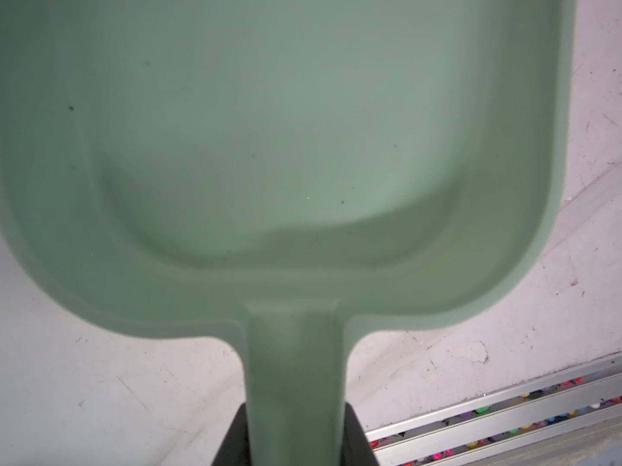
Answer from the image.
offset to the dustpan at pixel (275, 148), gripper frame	left 0.6 centimeters, up 7.4 centimeters, forward 3.8 centimeters
